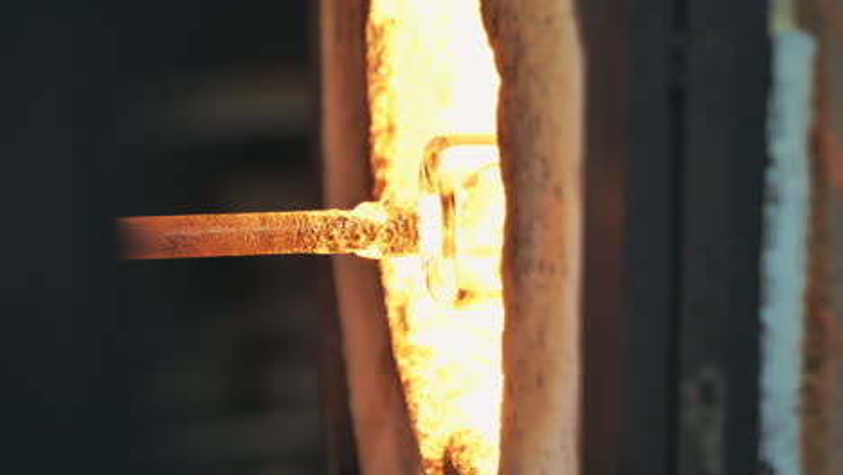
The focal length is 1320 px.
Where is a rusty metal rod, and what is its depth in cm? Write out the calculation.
Location: (272, 233)
Edges: (121, 236), (416, 229)
Size in the image = √((416 - 121)² + (236 - 229)²) = 295 px
True size ≈ 18.0 cm
Depth = focal length · true size / size in the image = 1320 · 18.0 / 295 = 80.5 cm
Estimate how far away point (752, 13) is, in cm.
58.5
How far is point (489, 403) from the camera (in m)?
0.850
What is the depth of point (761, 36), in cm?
58.8
